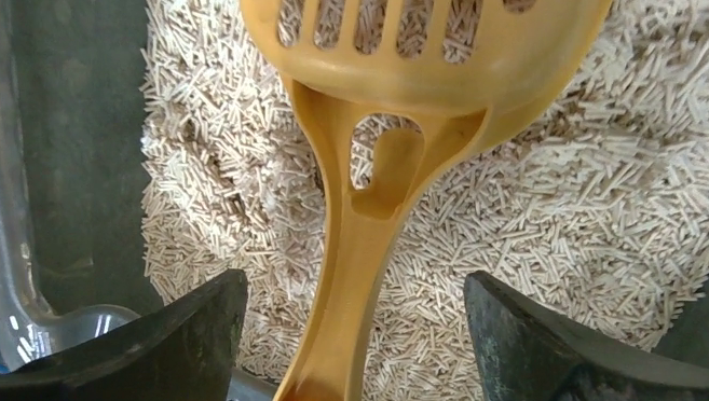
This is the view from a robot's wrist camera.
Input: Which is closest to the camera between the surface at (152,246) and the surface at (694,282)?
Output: The surface at (694,282) is closer to the camera.
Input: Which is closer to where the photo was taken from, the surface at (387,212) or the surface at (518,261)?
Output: The surface at (387,212) is nearer the lens.
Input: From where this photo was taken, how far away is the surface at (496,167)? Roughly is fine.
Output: Close to 160mm.
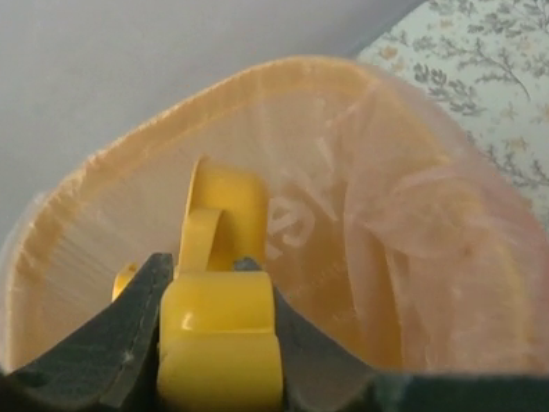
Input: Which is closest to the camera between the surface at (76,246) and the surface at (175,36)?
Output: The surface at (76,246) is closer to the camera.
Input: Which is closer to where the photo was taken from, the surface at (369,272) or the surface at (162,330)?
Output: The surface at (162,330) is nearer the lens.
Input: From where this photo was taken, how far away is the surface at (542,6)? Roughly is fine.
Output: Close to 681mm.
